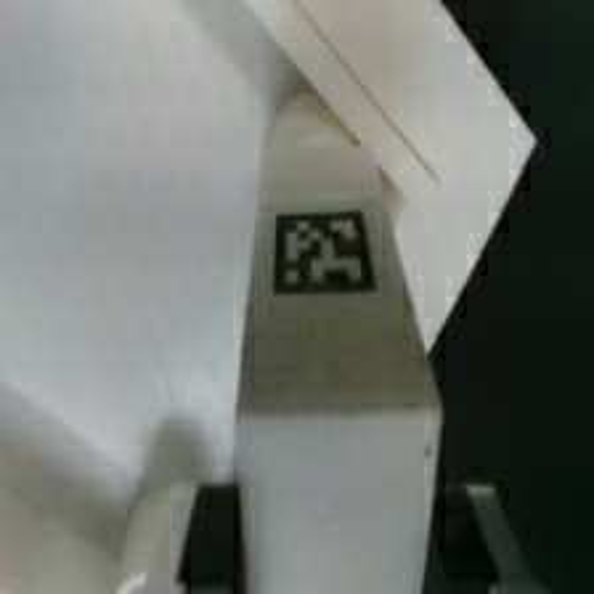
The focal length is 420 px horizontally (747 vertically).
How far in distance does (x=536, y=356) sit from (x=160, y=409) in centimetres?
16.2

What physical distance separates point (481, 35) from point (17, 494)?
0.211 m

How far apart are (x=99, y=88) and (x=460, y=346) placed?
0.149 metres

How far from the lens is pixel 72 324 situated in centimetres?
16.0

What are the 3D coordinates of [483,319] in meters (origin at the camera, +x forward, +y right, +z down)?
(0.176, 0.077, 0.006)

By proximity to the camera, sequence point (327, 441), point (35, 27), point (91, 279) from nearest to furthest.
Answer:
point (327, 441) → point (35, 27) → point (91, 279)

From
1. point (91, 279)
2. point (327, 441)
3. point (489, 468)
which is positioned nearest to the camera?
point (327, 441)

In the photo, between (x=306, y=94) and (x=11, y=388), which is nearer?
(x=306, y=94)

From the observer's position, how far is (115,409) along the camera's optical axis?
0.172 m

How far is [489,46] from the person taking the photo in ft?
0.473

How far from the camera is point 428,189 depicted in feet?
0.413

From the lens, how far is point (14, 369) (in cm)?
16.3

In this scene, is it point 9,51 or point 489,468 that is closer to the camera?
point 9,51

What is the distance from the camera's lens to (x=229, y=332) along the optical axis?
0.166 m

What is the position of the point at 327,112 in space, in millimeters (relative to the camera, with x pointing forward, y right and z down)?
(128, 8, -31)

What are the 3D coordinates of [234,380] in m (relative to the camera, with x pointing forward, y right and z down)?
(0.172, -0.027, 0.020)

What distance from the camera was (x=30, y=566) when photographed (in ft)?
0.562

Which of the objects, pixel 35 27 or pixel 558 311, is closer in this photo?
pixel 35 27

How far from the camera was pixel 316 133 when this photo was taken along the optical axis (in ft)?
0.414

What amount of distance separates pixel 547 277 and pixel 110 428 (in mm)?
184

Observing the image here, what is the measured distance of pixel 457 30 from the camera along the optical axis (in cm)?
11.5

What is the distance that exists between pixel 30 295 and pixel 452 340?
166 millimetres
